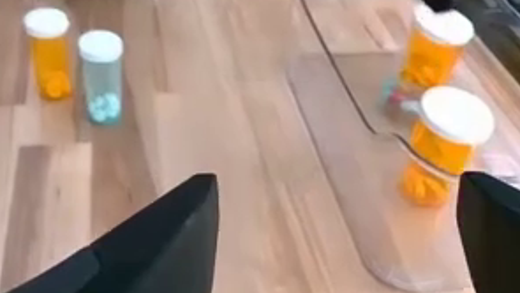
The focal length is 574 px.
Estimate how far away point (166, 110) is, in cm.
40.9
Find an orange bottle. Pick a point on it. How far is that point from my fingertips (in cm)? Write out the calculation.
Where the fingertips would meet: at (348, 194), depth ≈ 10.9 cm
Orange bottle: at (51, 54), depth ≈ 37.6 cm
Ahead = object depth − fingertip depth = 37.6 − 10.9 = 26.7 cm
Right of the fingertips ≈ -17.0 cm
Down from the fingertips ≈ -4.7 cm
Total distance = √(ahead² + right² + down²) = √(26.7² + (-17.0)² + (-4.7)²) = 32.0 cm
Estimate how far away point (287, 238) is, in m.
0.339
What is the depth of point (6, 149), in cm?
35.8
